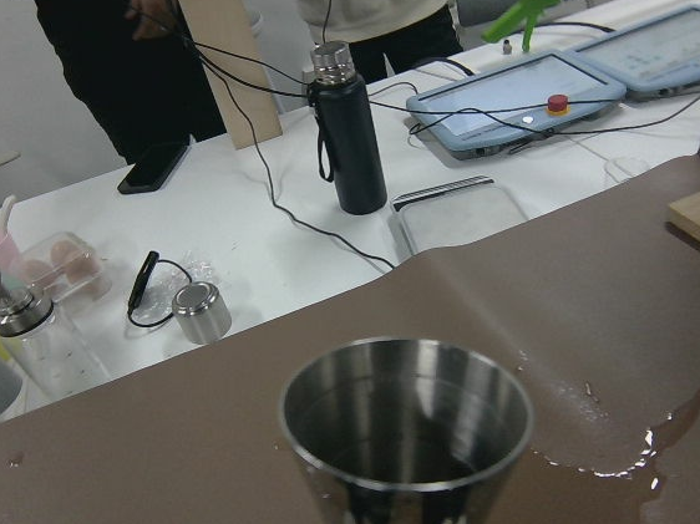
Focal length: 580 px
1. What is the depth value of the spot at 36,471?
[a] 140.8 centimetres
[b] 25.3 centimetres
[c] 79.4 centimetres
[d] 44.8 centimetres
[d]
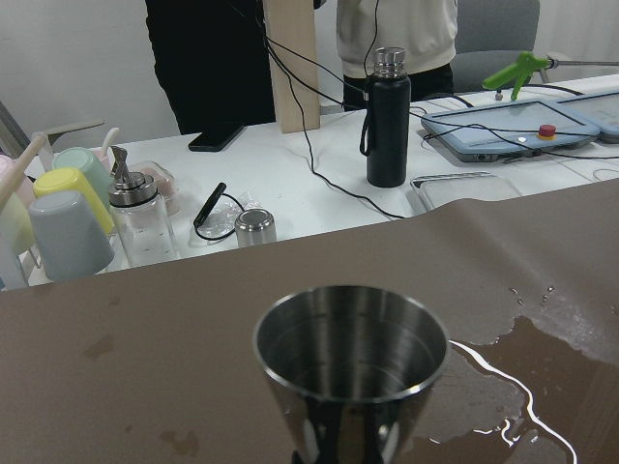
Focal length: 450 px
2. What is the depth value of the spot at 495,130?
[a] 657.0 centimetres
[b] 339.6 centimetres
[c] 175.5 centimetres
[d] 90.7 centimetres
[d]
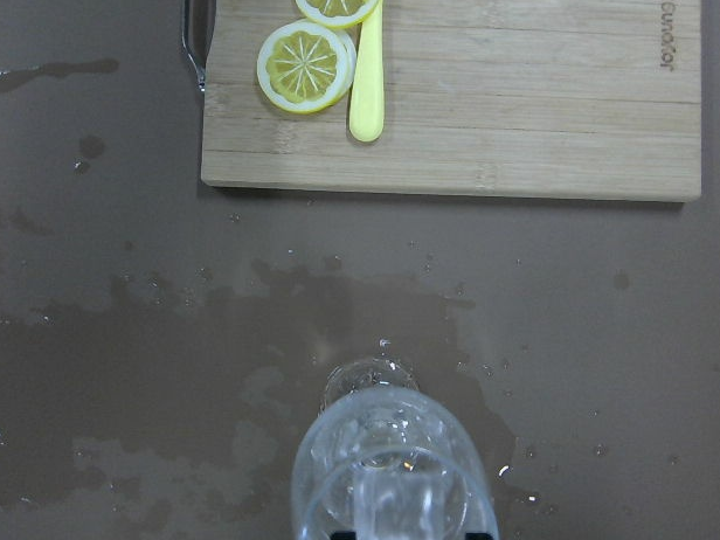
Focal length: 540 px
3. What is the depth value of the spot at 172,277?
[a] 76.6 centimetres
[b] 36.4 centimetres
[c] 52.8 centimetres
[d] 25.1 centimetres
[b]
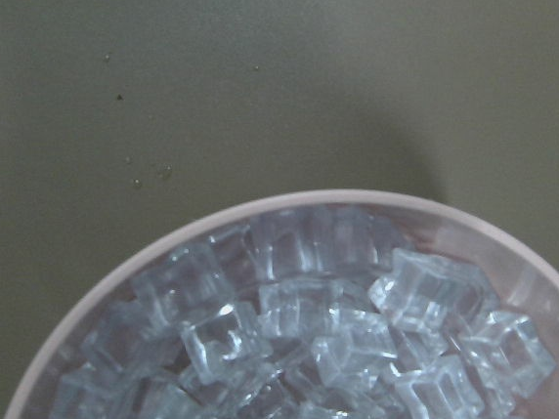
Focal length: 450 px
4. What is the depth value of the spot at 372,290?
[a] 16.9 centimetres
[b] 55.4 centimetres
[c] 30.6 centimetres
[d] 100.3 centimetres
[a]
